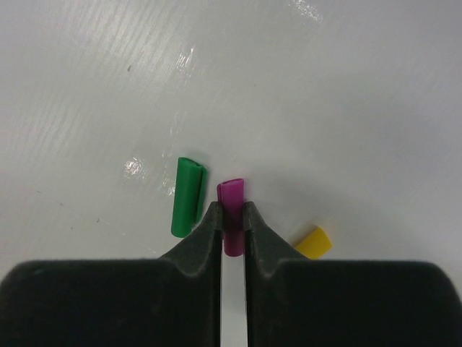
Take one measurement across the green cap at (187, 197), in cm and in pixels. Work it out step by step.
Physical size ~ 1.5 cm
Opposite edges: (175, 196), (203, 199)
Apparent size = sqrt((203 - 175)**2 + (199 - 196)**2) = 28 px
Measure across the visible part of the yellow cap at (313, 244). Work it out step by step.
Physical size ~ 1.1 cm
Opposite edges: (307, 237), (322, 254)
Apparent size = sqrt((322 - 307)**2 + (254 - 237)**2) = 23 px
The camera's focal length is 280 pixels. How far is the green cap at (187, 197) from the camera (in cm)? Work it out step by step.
Depth = focal length * physical size / apparent size = 280 * 1.5 / 28 = 15.0 cm
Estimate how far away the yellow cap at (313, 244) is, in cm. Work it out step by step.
Depth = focal length * physical size / apparent size = 280 * 1.1 / 23 = 13.4 cm
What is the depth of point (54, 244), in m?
0.161
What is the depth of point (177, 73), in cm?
13.2
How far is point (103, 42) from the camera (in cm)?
12.9
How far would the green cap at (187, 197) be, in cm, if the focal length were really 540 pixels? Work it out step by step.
Depth = focal length * physical size / apparent size = 540 * 1.5 / 28 = 28.9 cm
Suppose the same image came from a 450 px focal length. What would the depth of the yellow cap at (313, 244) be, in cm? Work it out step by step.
Depth = focal length * physical size / apparent size = 450 * 1.1 / 23 = 21.5 cm
